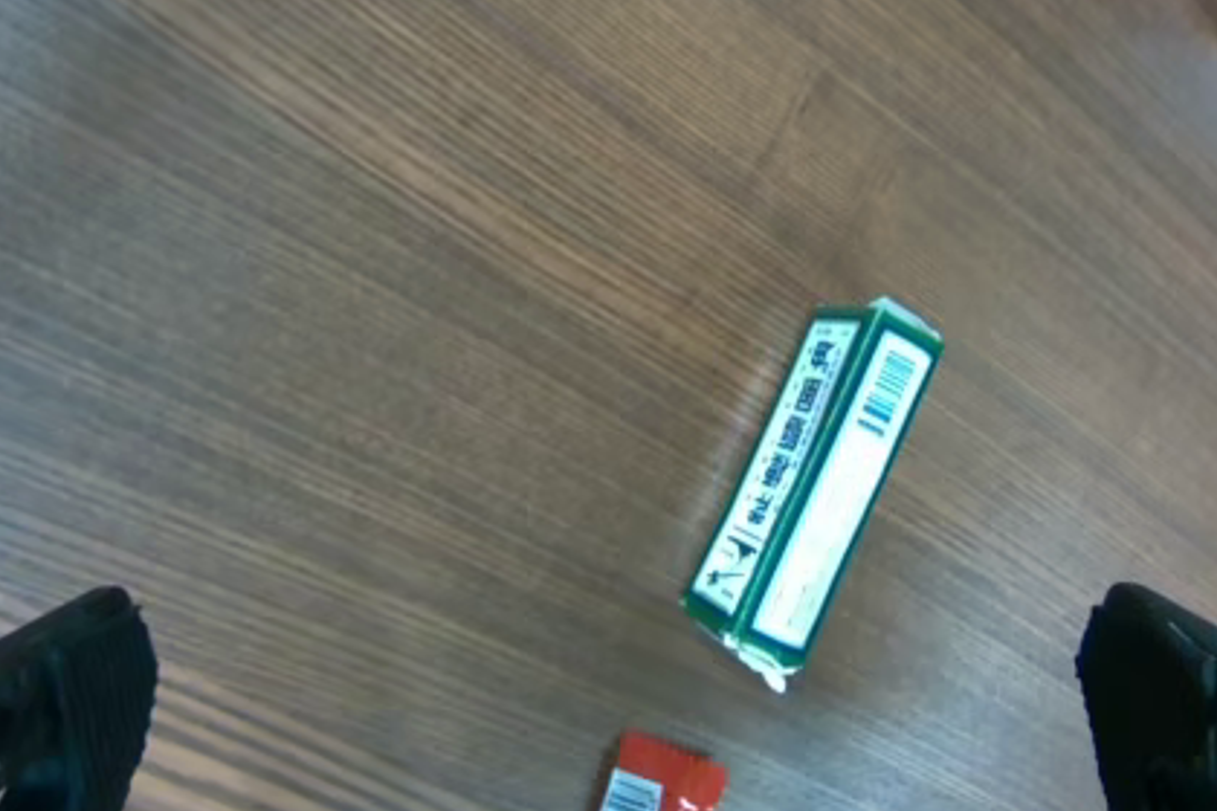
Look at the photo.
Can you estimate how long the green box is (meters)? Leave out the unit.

0.099

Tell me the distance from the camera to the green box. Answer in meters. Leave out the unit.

0.236

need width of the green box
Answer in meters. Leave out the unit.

0.035

